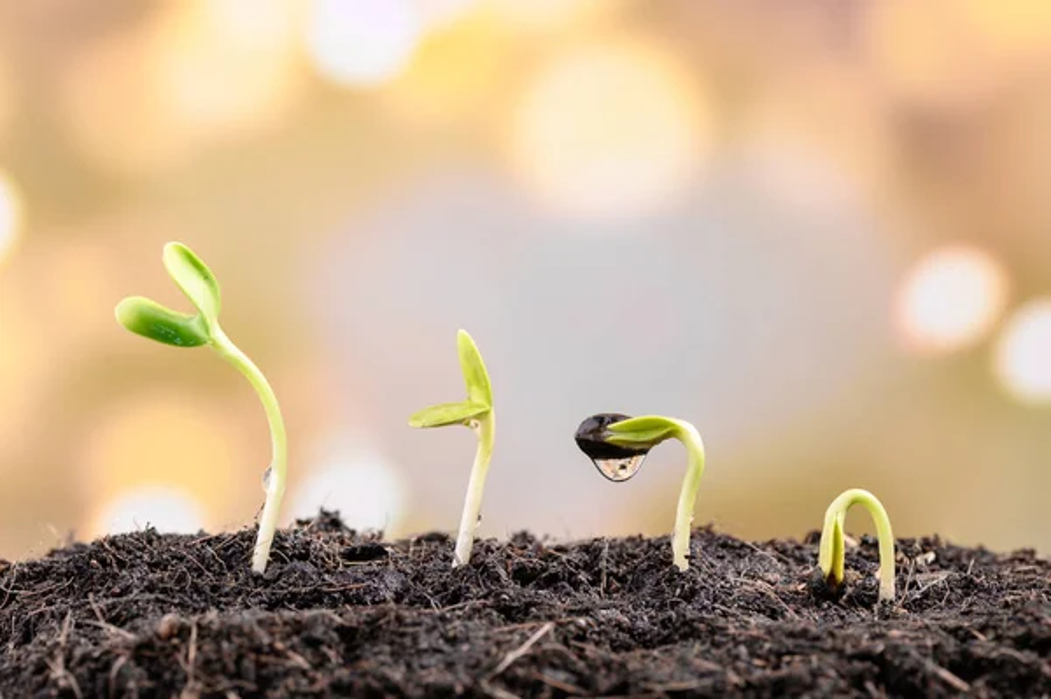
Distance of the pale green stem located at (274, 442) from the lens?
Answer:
About 26.6 centimeters
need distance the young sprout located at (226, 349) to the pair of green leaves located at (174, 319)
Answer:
About 1.0 centimeters
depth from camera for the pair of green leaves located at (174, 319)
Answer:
About 25.5 centimeters
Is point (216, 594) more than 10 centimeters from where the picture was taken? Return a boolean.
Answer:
True
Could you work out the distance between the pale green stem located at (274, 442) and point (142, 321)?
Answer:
About 2.8 centimeters
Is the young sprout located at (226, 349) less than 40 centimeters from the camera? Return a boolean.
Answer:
True
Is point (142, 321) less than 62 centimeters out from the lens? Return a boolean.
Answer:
True
